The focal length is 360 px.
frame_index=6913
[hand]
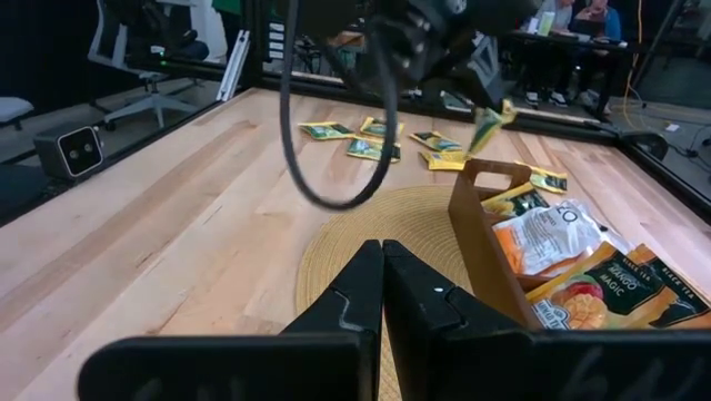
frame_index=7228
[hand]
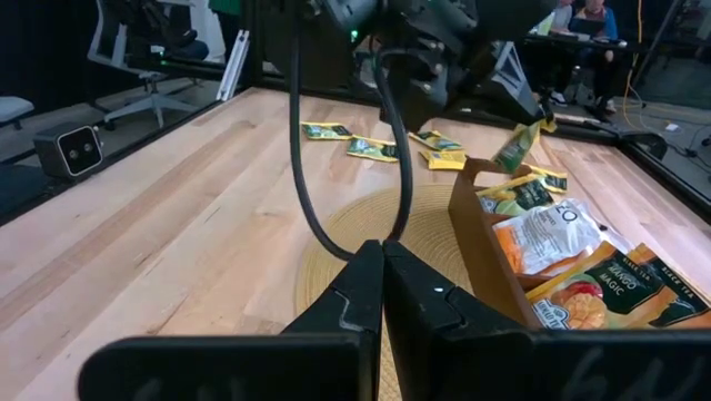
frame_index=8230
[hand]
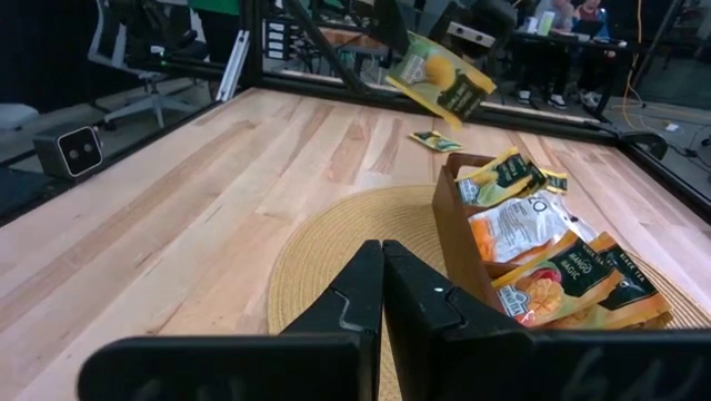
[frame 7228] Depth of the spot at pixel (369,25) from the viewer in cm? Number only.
24.1
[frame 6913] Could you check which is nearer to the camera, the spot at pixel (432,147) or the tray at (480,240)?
tray at (480,240)
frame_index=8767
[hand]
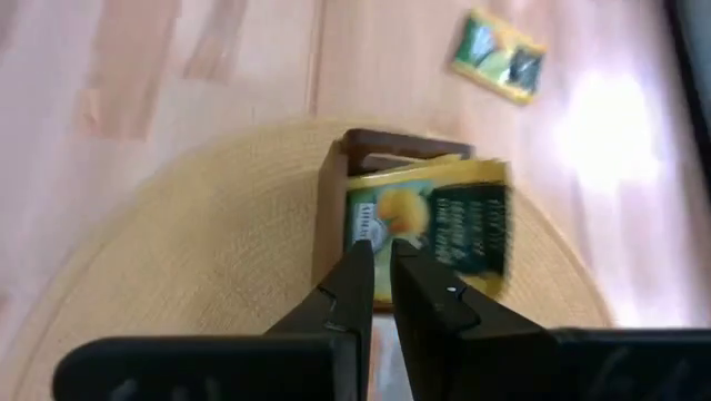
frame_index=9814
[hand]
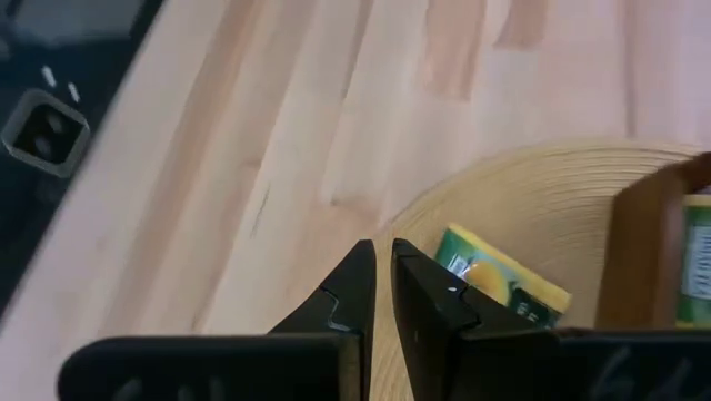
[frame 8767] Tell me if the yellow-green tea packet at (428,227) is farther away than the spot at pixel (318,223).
no
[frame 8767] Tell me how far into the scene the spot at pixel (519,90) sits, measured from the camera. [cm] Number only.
29.9
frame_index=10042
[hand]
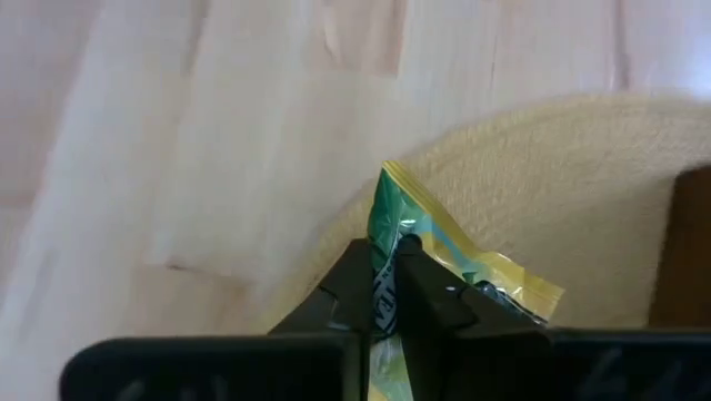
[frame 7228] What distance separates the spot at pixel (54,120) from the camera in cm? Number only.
241.8
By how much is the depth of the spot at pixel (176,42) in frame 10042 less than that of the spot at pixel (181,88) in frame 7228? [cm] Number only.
256.9
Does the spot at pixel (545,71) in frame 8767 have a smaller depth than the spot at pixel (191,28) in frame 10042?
no
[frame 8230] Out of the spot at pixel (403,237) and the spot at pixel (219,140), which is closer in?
spot at pixel (403,237)
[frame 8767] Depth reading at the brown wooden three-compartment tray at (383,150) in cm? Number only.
17.4
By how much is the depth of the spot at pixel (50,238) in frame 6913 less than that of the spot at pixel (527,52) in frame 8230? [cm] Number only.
345.0
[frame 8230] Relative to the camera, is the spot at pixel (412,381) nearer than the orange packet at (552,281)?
yes
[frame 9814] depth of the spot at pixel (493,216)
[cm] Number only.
22.4
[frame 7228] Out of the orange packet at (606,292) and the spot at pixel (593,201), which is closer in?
orange packet at (606,292)
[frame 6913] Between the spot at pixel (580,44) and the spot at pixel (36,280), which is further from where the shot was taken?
spot at pixel (580,44)
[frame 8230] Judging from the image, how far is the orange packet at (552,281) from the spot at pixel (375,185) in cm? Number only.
26.5
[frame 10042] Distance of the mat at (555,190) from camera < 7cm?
no
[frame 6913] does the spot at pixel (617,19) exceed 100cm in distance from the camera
yes
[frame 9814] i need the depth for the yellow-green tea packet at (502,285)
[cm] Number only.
20.8
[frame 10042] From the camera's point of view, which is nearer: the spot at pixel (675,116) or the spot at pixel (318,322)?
spot at pixel (318,322)
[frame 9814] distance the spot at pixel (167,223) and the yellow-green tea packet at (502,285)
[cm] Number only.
22.5
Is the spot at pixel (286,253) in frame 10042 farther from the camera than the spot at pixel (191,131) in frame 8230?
no
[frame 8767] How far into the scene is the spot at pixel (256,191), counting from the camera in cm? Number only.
22.6
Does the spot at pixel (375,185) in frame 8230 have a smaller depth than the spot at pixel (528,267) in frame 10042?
no
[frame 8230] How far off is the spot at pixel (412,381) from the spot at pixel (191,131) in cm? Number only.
53.3
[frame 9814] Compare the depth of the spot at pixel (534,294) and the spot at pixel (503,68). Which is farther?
spot at pixel (503,68)
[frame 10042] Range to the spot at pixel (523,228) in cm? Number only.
14.3
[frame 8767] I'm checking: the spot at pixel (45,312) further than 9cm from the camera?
yes
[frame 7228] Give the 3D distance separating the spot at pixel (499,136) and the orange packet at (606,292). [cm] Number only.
50.5
